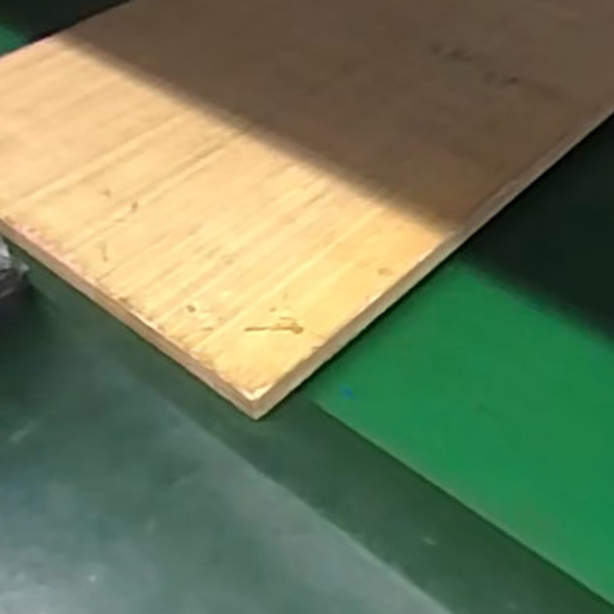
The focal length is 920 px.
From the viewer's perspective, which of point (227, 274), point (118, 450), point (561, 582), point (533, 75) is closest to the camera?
point (561, 582)

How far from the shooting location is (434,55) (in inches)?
23.74

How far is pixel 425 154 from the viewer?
0.527 m

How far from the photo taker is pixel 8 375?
0.449 metres

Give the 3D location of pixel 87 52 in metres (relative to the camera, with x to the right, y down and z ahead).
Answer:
(-0.151, -0.176, 0.638)

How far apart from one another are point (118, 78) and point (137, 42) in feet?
0.166

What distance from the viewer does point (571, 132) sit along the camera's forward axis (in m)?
0.552

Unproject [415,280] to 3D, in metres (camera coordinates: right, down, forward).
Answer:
(0.057, -0.014, 0.475)

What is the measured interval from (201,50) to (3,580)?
1.264 feet

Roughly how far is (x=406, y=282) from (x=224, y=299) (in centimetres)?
9.2

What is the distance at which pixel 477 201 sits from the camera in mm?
500

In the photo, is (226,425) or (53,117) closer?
(226,425)

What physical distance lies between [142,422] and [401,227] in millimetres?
166

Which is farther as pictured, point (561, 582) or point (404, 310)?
point (404, 310)

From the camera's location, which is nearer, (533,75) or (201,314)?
(201,314)

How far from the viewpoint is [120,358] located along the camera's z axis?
45.3 cm

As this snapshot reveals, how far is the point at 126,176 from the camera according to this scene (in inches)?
20.90

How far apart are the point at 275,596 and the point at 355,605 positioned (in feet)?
0.103

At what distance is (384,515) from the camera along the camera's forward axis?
0.387 meters

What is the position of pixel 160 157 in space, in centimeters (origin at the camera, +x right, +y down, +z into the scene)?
(-8.5, -8.8, 54.3)

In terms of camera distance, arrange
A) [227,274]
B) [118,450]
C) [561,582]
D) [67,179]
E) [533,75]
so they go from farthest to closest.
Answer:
[533,75], [67,179], [227,274], [118,450], [561,582]

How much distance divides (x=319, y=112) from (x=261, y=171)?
0.220 ft

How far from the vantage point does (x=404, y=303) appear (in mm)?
478
